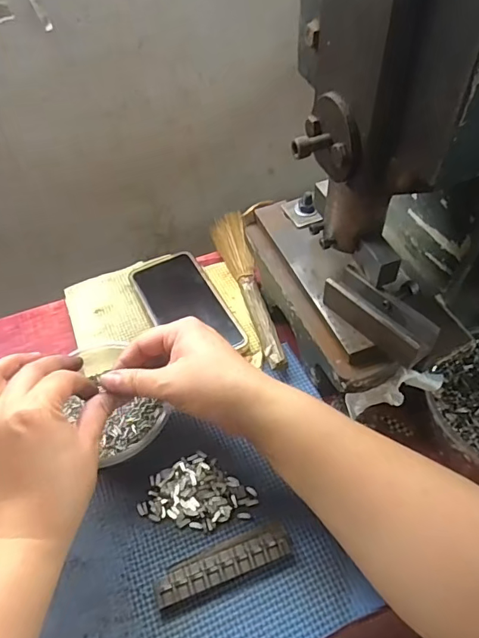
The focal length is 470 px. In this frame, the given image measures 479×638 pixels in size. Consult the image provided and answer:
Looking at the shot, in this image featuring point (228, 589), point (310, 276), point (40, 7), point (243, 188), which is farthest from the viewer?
point (243, 188)

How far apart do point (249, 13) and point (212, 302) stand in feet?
1.04

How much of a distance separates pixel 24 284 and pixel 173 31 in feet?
1.34

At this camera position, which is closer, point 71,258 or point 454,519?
point 454,519

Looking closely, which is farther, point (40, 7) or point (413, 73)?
point (40, 7)

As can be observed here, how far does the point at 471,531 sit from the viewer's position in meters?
0.28

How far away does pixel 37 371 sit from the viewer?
0.33 m

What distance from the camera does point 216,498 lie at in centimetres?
37.6

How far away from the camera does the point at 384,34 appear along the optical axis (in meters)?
0.24

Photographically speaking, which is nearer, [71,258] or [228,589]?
[228,589]

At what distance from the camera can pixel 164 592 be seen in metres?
0.33

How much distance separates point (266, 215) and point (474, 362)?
0.786 feet

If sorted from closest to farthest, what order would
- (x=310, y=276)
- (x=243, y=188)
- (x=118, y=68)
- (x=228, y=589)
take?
1. (x=228, y=589)
2. (x=310, y=276)
3. (x=118, y=68)
4. (x=243, y=188)

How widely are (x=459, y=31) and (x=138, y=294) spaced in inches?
14.99

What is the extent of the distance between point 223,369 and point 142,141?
0.40 m

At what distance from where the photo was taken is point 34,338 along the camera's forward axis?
503 millimetres

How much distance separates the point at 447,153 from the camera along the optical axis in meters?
0.25

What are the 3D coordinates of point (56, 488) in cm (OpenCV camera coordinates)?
(-11.1, 10.3, 28.8)

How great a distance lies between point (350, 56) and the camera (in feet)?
0.92

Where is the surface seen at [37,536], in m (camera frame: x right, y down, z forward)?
(-0.117, 0.126, 0.274)

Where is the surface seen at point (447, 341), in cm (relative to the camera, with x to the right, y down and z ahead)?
(17.0, 1.8, 38.7)

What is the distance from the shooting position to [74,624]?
1.093ft

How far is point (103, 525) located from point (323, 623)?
0.18m
